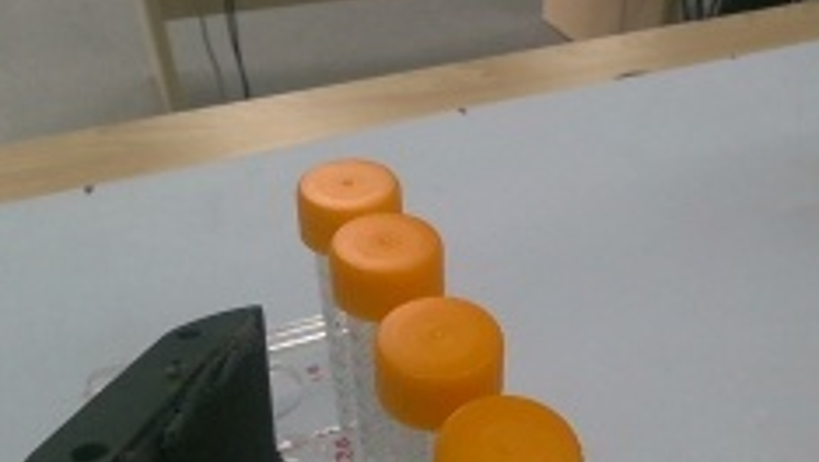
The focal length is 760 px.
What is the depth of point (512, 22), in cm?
231.9
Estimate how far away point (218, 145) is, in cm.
43.5
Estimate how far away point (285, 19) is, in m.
2.289
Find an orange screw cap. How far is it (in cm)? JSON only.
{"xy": [386, 243], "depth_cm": 13.6}
